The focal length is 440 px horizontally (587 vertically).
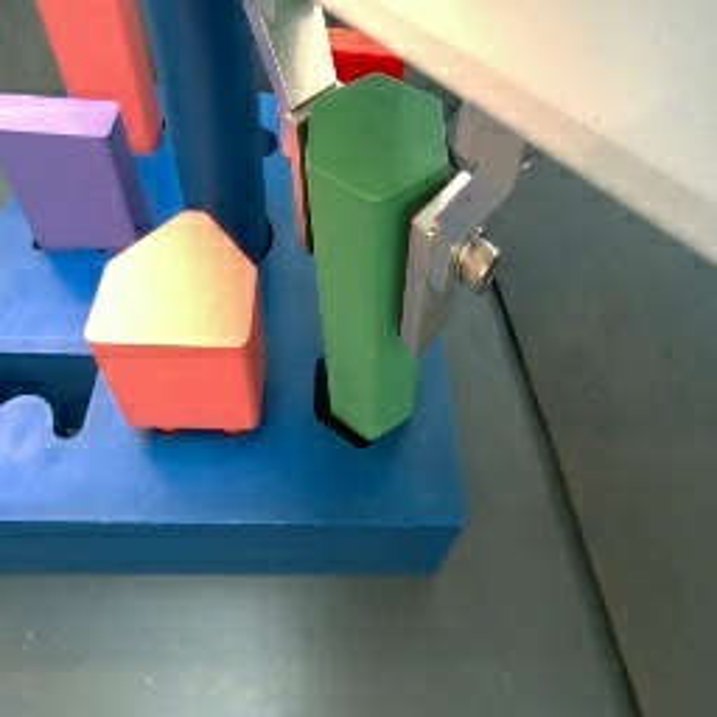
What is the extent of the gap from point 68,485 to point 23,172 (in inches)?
4.34

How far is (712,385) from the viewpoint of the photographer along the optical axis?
0.199 meters

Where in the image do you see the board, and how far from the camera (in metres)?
(225, 522), 0.167 metres

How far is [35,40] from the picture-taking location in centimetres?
31.0

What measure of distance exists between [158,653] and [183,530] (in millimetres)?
53

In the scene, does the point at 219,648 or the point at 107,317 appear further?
the point at 219,648

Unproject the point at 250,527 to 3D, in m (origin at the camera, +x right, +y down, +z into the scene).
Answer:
(-0.039, 0.050, 0.171)

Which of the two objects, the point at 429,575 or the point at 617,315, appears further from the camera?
the point at 617,315

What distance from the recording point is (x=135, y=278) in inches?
5.92

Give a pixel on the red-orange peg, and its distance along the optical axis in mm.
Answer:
[180, 326], 143 mm

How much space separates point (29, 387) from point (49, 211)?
0.211 ft

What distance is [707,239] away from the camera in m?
0.061

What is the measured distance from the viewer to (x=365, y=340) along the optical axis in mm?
145

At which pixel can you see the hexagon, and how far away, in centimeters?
[373,259], 12.1 centimeters

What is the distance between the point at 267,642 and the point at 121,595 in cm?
6.9

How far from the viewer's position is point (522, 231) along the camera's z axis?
295mm

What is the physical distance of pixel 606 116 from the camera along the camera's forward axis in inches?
2.45

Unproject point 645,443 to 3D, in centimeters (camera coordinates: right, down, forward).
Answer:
(14.4, 3.2, 21.2)

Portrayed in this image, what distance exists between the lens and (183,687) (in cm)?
18.4

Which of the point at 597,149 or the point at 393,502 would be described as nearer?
the point at 597,149
